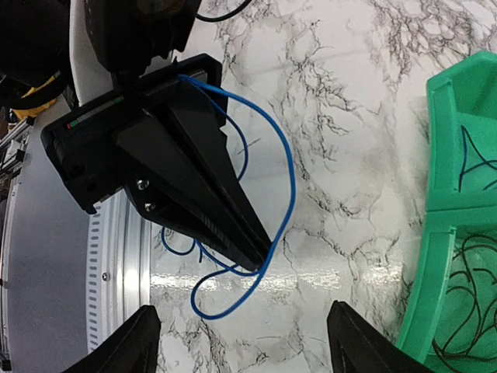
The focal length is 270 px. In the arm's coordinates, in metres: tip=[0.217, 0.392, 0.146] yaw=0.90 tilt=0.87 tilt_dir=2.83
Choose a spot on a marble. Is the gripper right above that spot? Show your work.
Marble: at (338, 70)
Going straight down, the gripper lands at: (304, 295)
Gap right in the image ~ 0.061 m
Gap up in the image ~ 0.219 m
Image right, in the arm's axes = (cos(yaw), sin(yaw)) = (cos(0.90), sin(0.90)) = (0.622, 0.783)
Image up, in the arm's axes = (-sin(yaw), cos(yaw)) = (-0.783, 0.622)
Move = gap right * image right + gap up * image up = 0.061 * (0.622, 0.783) + 0.219 * (-0.783, 0.622) = (-0.134, 0.184) m
Goal = tip + move = (0.217, 0.392) + (-0.134, 0.184) = (0.083, 0.576) m
Length of the move = sqrt((-0.134)**2 + 0.184**2) = 0.228 m
Lined up (within 0.02 m)? 0.228 >= 0.02, so no
